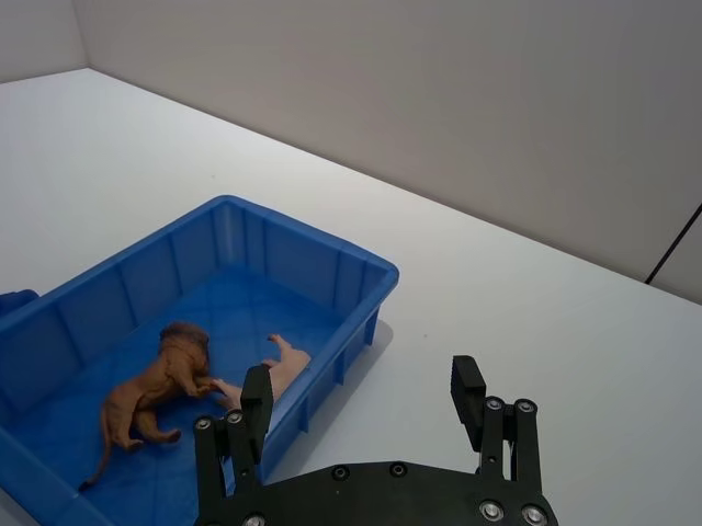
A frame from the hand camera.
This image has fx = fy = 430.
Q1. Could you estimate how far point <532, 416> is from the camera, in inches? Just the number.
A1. 5.7

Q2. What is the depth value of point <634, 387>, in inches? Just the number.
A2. 13.8

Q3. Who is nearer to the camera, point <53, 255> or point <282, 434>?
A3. point <282, 434>

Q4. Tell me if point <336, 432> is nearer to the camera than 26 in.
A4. Yes

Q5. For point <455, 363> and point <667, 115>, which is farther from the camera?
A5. point <667, 115>

